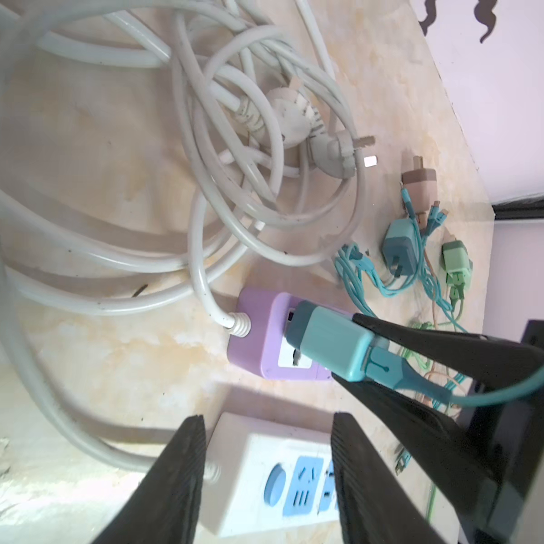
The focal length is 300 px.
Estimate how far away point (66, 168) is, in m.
0.128
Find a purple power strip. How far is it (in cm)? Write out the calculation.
Location: (254, 351)
Endpoints: (276, 379), (288, 293)
Apparent size = √((288 − 276)² + (379 − 293)²) = 87 px
Physical size ≈ 4.9 cm
Distance from the camera = focal length × physical size / apparent size = 300 × 4.9 / 87 = 16.9 cm
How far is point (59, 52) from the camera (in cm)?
12.0
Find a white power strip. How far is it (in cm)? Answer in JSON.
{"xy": [272, 490], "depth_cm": 17.9}
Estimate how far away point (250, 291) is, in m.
0.192
